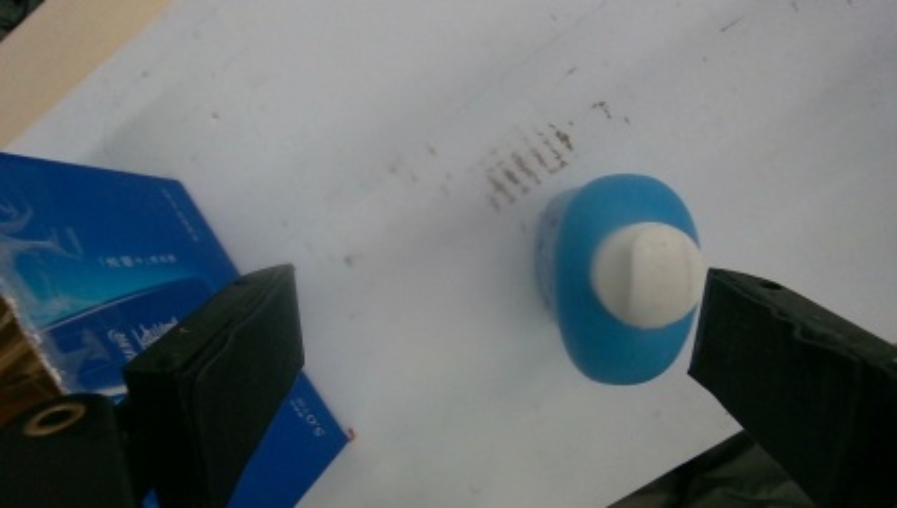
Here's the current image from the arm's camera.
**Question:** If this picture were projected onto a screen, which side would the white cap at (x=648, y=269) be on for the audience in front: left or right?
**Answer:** right

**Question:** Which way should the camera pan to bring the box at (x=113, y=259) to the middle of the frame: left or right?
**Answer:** left

